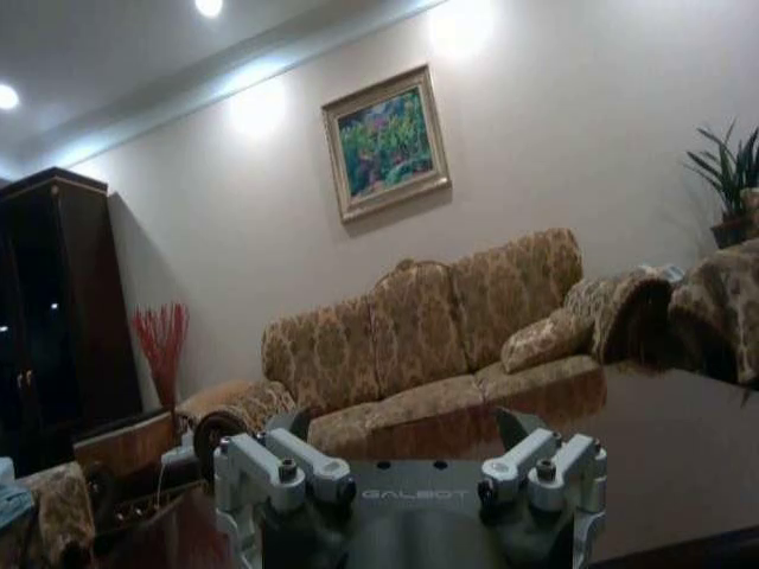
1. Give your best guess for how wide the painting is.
0.8 m
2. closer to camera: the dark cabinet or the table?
The table
